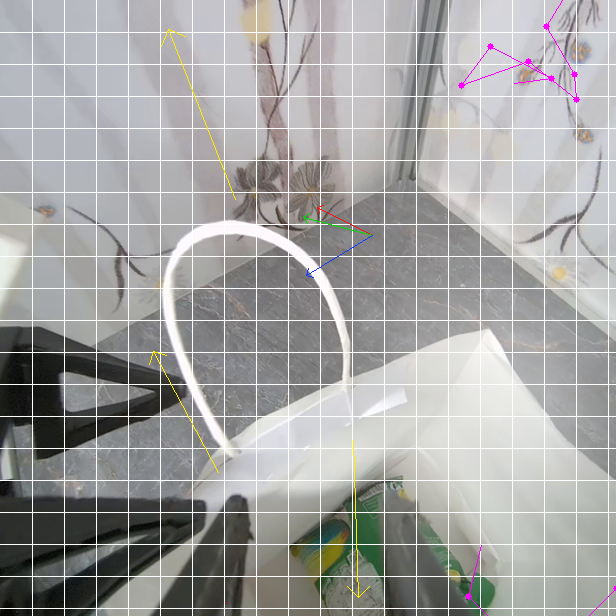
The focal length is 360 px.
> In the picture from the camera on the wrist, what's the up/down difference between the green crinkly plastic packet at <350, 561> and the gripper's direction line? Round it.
Down 0.24 m
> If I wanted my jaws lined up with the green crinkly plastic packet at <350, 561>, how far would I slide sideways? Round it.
Right 0.04 m
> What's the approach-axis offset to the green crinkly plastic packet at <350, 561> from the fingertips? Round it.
Roughly 0.13 m
